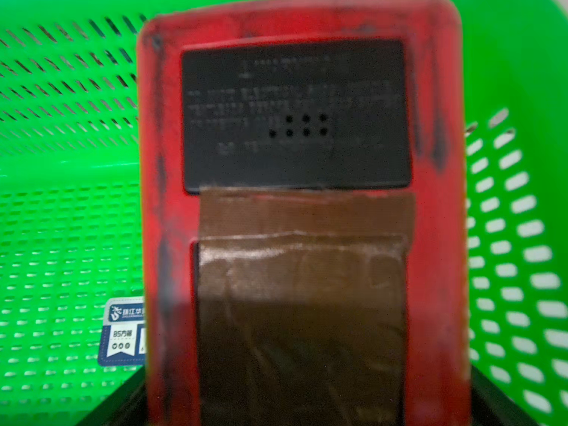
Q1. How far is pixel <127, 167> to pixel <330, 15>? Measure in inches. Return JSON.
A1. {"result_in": 7}

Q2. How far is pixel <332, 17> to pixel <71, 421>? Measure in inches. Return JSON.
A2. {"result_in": 9}

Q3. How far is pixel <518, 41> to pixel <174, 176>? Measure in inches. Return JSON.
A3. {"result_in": 5}

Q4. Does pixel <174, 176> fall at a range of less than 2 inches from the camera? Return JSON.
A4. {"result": false}

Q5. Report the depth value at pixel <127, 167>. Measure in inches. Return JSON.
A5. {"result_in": 8}

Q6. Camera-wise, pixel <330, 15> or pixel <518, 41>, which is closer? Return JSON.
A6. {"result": "pixel <330, 15>"}

